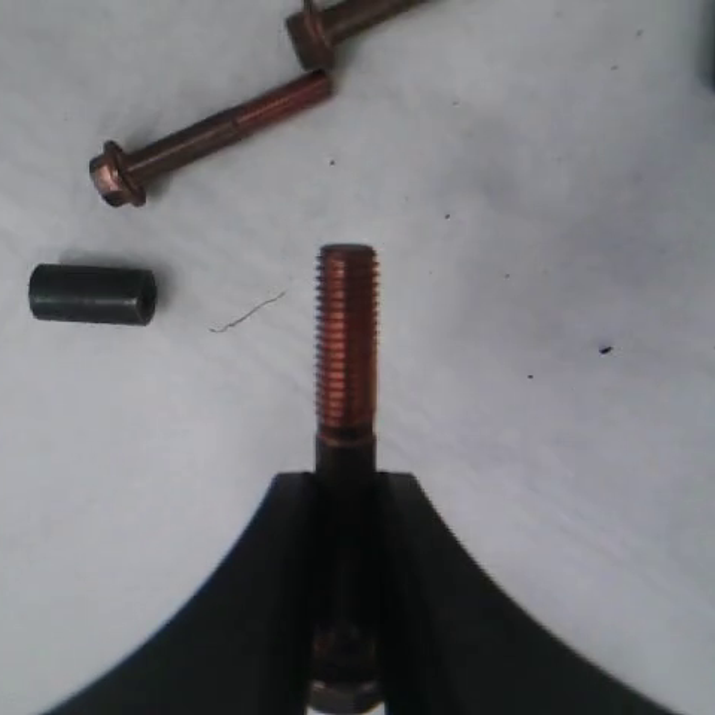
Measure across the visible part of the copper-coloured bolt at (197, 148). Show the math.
True size ≈ 5.8 cm
Edge pixels: (95, 183), (292, 116)
Apparent size = √((292 - 95)² + (183 - 116)²) = 208 px
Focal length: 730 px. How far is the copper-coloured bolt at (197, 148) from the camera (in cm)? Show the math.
Depth = focal length · true size / apparent size = 730 · 5.8 / 208 = 20.4 cm
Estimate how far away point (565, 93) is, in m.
0.208
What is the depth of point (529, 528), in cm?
23.7
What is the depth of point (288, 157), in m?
0.216
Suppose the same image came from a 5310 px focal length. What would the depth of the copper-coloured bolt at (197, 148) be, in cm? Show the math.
Depth = focal length · true size / apparent size = 5310 · 5.8 / 208 = 148.1 cm
